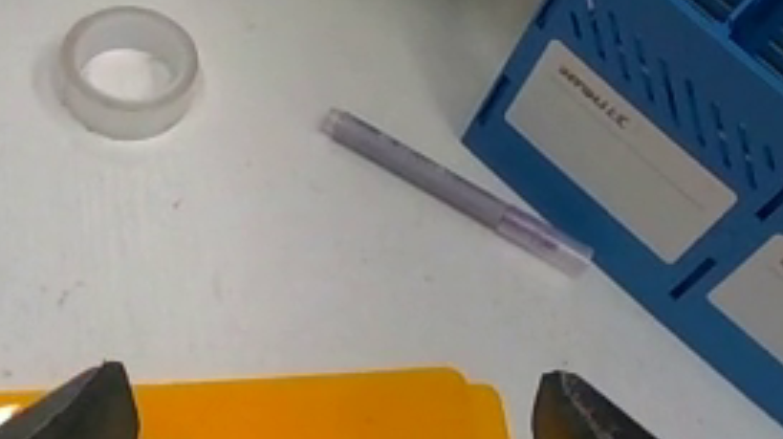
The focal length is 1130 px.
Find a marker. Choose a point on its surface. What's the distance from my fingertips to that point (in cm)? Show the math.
Where the fingertips would meet: at (331, 400), depth ≈ 14.9 cm
Marker: at (351, 130), depth ≈ 45.0 cm
Forward = object depth - fingertip depth = 45.0 - 14.9 = 30.1 cm
Right of the fingertips ≈ -0.5 cm
Down from the fingertips ≈ -7.4 cm
Distance = √(forward² + right² + down²) = √(30.1² + (-0.5)² + (-7.4)²) = 31.0 cm
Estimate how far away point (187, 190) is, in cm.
42.5
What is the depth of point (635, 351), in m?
0.45
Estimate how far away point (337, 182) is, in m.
0.45
